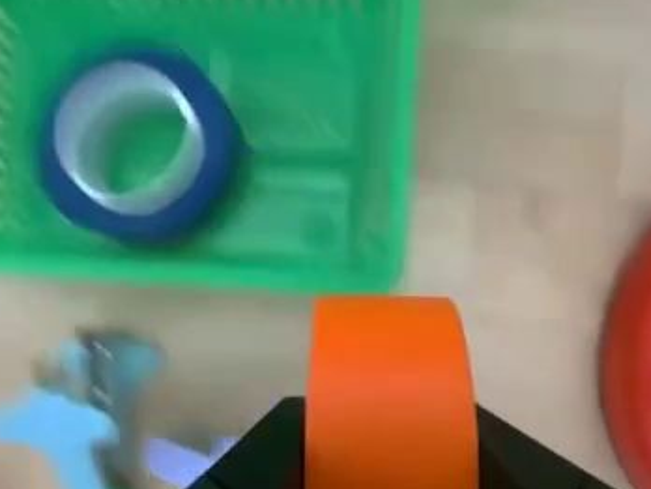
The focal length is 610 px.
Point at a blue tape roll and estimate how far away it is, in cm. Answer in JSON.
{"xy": [144, 216], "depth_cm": 19.2}
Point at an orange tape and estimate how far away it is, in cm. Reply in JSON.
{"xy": [390, 416], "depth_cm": 8.7}
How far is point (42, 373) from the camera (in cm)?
21.6
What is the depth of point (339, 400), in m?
0.088
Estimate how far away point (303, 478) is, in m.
0.085
